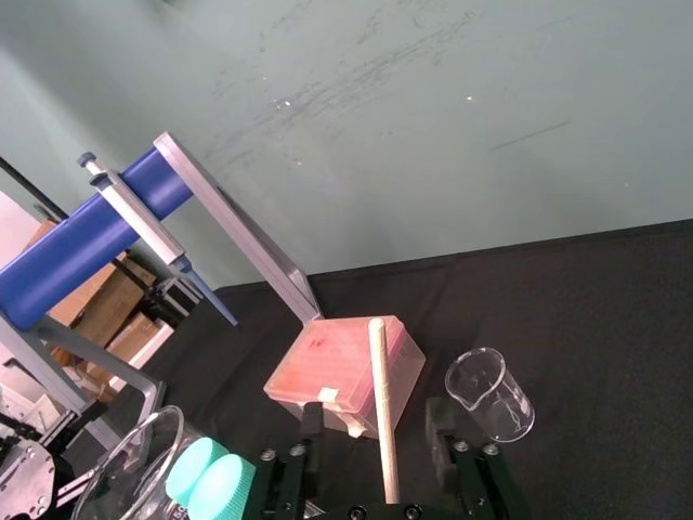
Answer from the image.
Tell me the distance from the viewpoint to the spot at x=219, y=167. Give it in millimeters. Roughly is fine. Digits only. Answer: 1057
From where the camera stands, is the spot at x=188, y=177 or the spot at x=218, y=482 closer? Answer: spot at x=218, y=482
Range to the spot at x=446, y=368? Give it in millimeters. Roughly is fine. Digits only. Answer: 346
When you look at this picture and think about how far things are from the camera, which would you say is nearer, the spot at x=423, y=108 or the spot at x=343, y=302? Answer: spot at x=343, y=302
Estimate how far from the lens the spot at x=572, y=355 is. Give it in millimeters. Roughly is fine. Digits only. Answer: 285
